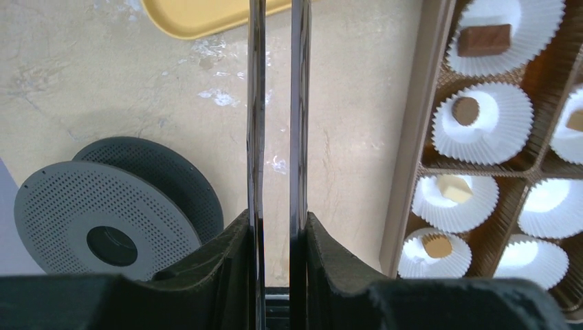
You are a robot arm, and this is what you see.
Which direction, left or right, would a camera pan that heads toward the grey perforated spool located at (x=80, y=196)?
(a) right
(b) left
b
Is a leftward sweep from the image centre the one that risks meeting the yellow tray located at (x=189, y=18)?
(a) yes
(b) no
a
